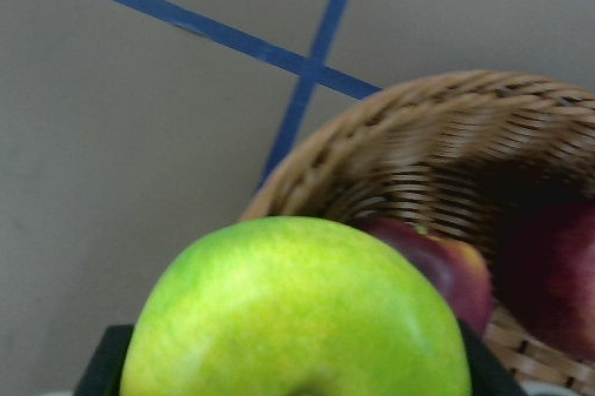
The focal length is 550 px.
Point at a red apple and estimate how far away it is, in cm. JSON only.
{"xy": [554, 263], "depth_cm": 23.7}
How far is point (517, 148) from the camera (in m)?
0.264
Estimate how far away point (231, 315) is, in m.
0.121
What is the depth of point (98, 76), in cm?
27.1
